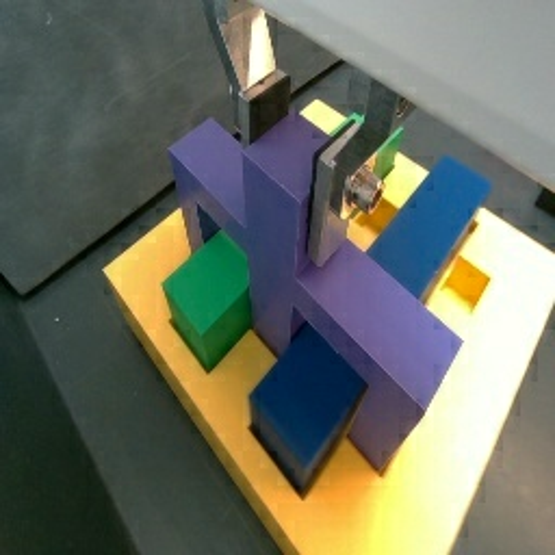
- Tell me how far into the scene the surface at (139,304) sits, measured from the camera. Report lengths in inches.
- 8.6 in.
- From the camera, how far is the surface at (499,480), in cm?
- 21.8 cm.
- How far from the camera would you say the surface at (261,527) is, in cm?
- 20.5 cm.
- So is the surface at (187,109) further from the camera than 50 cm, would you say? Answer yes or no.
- No.
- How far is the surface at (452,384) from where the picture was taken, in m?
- 0.192 m.
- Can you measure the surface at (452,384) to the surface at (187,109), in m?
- 0.306 m.
